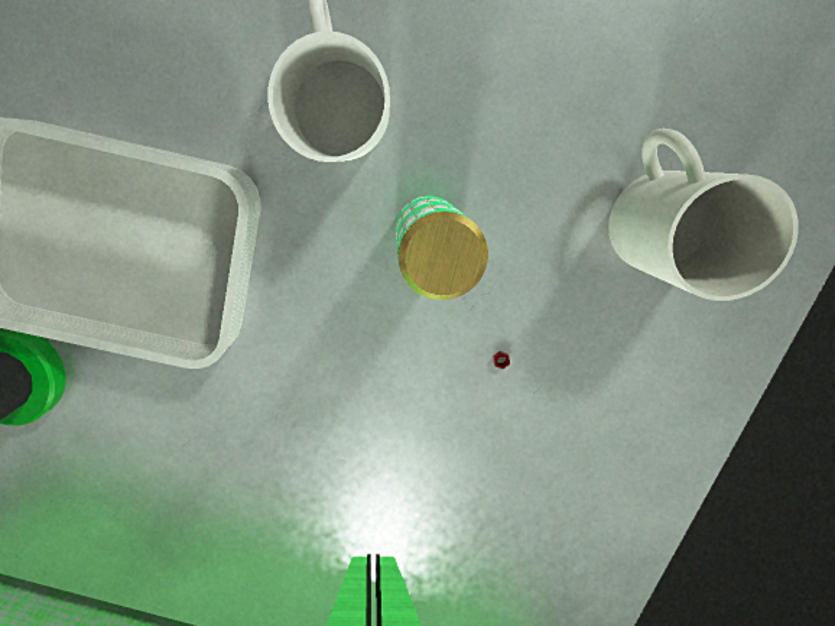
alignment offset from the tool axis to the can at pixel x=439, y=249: right: 4 cm, then up: 3 cm
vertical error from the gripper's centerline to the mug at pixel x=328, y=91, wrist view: up: 13 cm
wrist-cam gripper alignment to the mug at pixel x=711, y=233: right: 27 cm, then up: 2 cm
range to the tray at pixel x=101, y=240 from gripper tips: 43 cm
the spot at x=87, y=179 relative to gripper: left: 23 cm, then up: 6 cm, then forward: 37 cm
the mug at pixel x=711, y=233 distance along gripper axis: 34 cm
